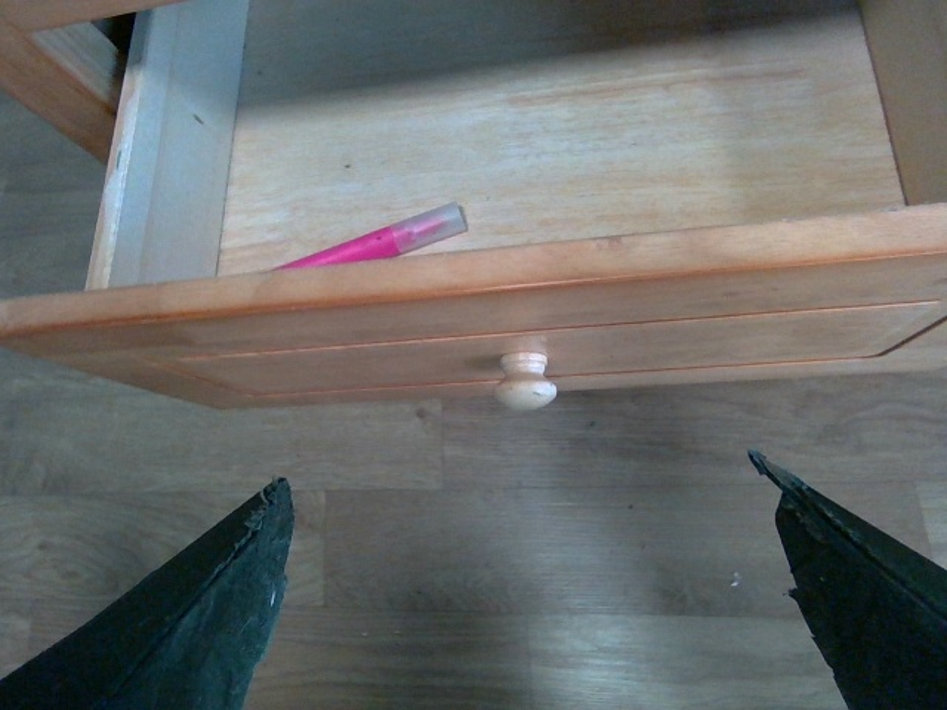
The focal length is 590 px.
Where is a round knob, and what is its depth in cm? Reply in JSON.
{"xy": [524, 391], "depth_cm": 22.4}
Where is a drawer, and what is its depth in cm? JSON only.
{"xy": [699, 188], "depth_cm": 28.3}
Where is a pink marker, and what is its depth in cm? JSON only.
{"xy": [441, 222], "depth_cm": 28.8}
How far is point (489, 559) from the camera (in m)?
0.539
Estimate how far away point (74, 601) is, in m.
0.605
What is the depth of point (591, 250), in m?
0.170
